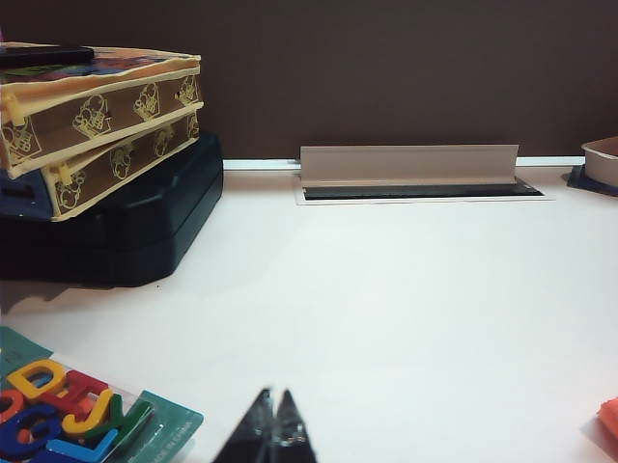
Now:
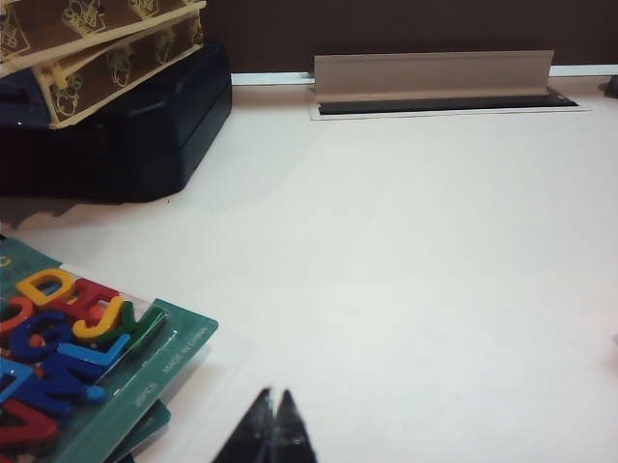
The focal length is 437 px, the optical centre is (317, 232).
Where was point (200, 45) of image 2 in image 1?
[196, 138]
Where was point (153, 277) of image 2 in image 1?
[140, 365]
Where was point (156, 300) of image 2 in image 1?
[144, 392]
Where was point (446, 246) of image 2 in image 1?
[425, 333]
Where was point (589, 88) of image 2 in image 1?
[552, 177]
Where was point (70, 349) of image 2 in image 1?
[58, 446]
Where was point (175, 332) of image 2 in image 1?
[161, 426]
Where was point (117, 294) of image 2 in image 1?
[106, 387]
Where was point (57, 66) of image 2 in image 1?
[64, 165]
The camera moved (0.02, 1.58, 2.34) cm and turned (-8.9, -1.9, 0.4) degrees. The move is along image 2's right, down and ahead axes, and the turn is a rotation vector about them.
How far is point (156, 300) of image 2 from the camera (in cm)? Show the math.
In image 1: (144, 392)
Lens distortion: small
Without the rotation = (144, 392) rotated by (8.9, 1.9, -0.4) degrees = (168, 318)
Shift in y = 318 - 300 = 18 px
Pixels from centre = 318 - 232 = 86 px
Depth = (focal length · move down - pixels from centre · move ahead) / shift = (437 · 1.58 - 86 · 2.34) / 18 = (690.46 - 201.24) / 18 = 489.22 / 18 = 27.2 cm
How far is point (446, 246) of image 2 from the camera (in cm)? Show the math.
In image 1: (425, 333)
Lens distortion: small
Without the rotation = (425, 333) rotated by (8.9, 1.9, -0.4) degrees = (438, 263)
Shift in y = 263 - 246 = 17 px
Pixels from centre = 263 - 232 = 31 px
Depth = (focal length · move down - pixels from centre · move ahead) / shift = (437 · 1.58 - 31 · 2.34) / 17 = (690.46 - 72.54) / 17 = 617.92 / 17 = 36.3 cm
